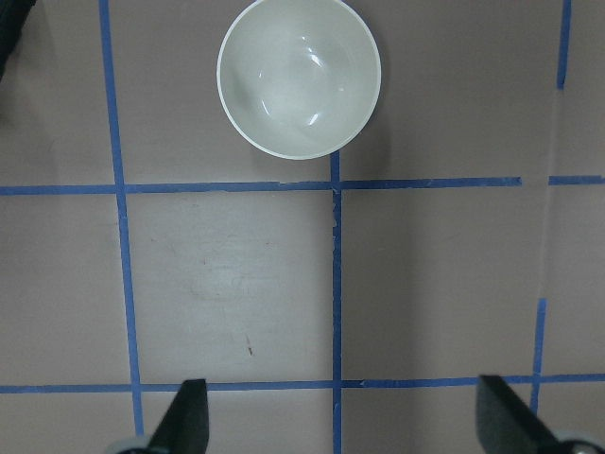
To center the bowl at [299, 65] on the tool axis, the gripper moves 21 mm left and 195 mm up.
In the pointing direction, the distance still to close between the jaws and the bowl is 329 mm.
